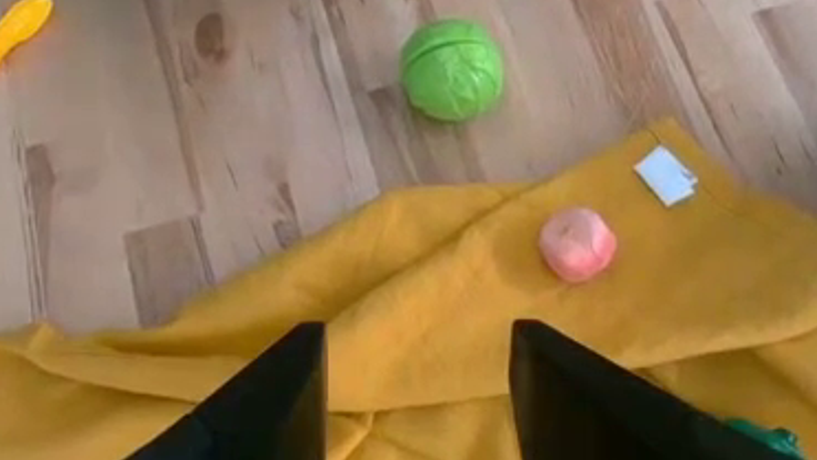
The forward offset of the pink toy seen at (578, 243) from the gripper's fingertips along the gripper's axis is 0.195 m.
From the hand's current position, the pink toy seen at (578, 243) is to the right.
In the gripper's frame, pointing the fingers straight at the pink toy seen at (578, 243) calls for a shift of 0.084 m right and 0.060 m down.
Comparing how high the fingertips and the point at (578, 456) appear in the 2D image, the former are higher.
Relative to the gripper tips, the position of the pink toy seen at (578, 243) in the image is higher.
